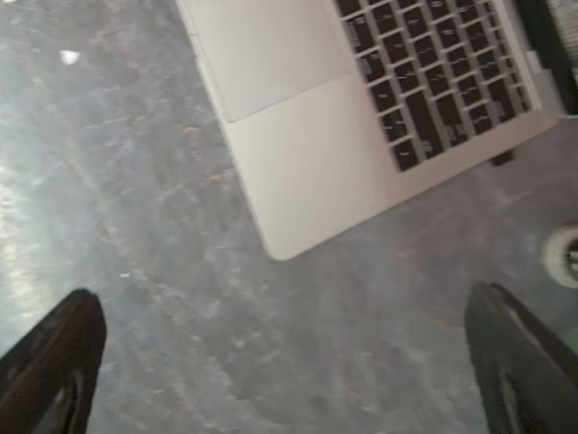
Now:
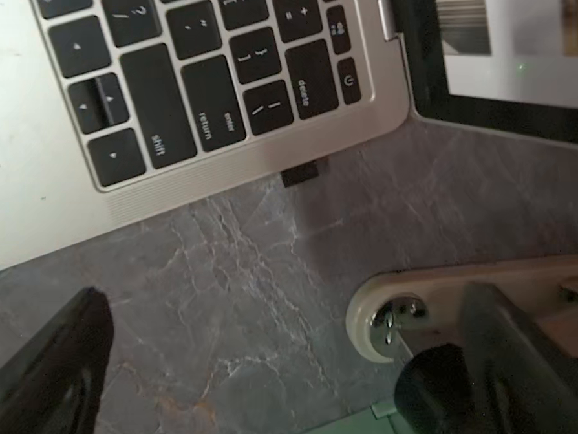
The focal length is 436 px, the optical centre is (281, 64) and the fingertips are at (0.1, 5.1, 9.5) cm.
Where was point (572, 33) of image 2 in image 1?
out of view
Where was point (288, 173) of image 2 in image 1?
[496, 159]
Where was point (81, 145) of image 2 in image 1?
[388, 149]
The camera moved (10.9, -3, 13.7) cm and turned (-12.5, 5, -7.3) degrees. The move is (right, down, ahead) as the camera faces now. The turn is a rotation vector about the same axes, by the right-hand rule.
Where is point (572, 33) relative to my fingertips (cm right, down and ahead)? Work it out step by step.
Match in image 1: out of view, so can't triangulate
Estimated depth ~ 12.1 cm
Right of the camera = (x - centre x) * depth / focal length = (572 - 281) * 12.1 / 436 = 8.1 cm
Down from the camera = (y - centre y) * depth / focal length = (33 - 64) * 12.1 / 436 = -0.9 cm
Offset = (right, down, depth) - fingertips = (8.1, -0.9, 12.1) - (0.1, 5.1, 9.5) = (8.0, -6.0, 2.6) cm
Between the fingers? no
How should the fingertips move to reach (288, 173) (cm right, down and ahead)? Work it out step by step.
Match in image 1: (496, 159)
Lens distortion: small
Corrected for the turn = (496, 159) rotated by (12.5, -5, 7.3) degrees = (438, 83)
Shift in x = 438 - 288 = 150 px
Pixels from centre = 438 - 281 = 157 px
Depth = (focal length * move right - pixels from centre * move ahead) / shift = (436 * 10.9 - 157 * 13.7) / 150 = (4752.4 - 2150.9) / 150 = 2601.5 / 150 = 17.3 cm
Right of the camera ~ 0.3 cm
Down from the camera ~ 4.0 cm
Offset = (right, down, depth) - fingertips = (0.3, 4.0, 17.3) - (0.1, 5.1, 9.5) = (0.2, -1.1, 7.8) cm
Between the fingers? no
